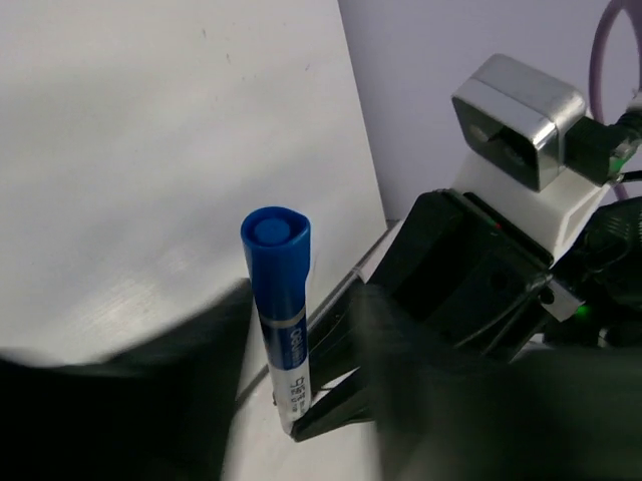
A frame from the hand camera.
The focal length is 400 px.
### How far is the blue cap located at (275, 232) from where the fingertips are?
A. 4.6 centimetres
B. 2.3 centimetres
A

